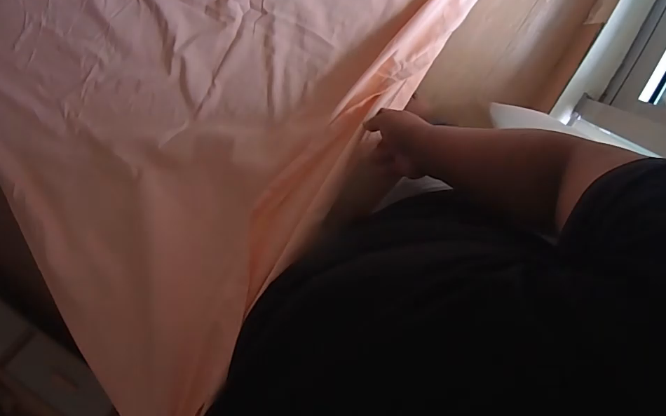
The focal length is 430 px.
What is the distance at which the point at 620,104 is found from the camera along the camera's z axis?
85.7 cm

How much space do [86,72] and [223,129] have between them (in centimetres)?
33.8

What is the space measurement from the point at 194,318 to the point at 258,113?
1.135 ft

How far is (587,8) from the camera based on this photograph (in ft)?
3.16

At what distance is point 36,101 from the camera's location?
0.75 metres

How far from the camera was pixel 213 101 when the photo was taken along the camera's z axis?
2.356 ft

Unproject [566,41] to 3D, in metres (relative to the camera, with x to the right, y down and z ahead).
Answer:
(0.645, -0.460, 1.008)

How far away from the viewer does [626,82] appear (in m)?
0.85

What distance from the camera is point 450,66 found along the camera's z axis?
3.723 feet

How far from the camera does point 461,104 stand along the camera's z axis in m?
1.13

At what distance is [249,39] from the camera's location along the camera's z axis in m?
0.68

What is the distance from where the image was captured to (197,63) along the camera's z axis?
701mm

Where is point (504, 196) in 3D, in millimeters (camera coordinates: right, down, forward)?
(143, -8, 342)

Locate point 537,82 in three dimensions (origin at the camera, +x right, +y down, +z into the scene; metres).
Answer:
(0.562, -0.345, 1.063)

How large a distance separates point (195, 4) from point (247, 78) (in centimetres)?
16.8
